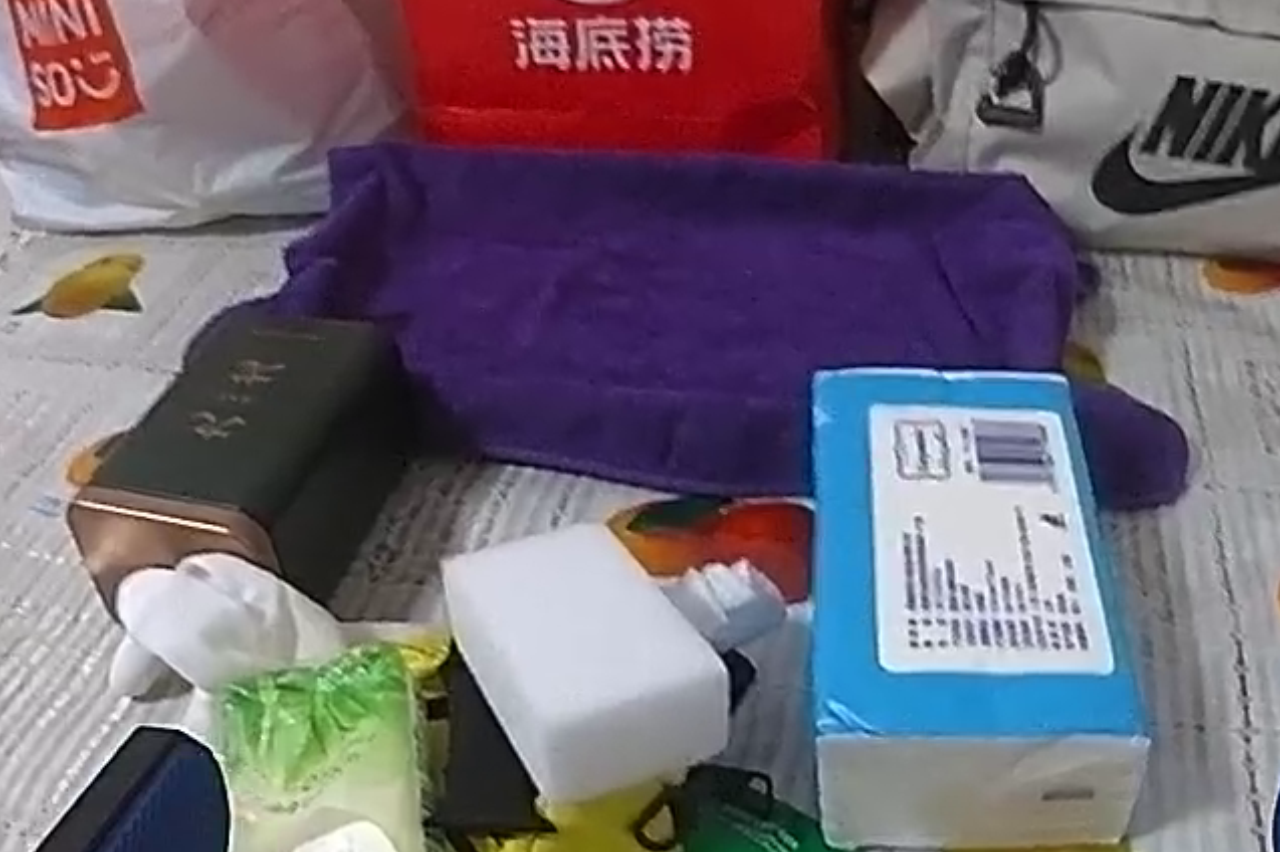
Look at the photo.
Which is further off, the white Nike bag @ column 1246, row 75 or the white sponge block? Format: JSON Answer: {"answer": "white Nike bag"}
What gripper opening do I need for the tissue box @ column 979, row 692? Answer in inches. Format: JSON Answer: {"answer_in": 3.4}
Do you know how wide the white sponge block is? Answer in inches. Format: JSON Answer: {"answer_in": 2.1}
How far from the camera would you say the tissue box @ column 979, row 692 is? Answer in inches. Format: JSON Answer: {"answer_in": 12.2}
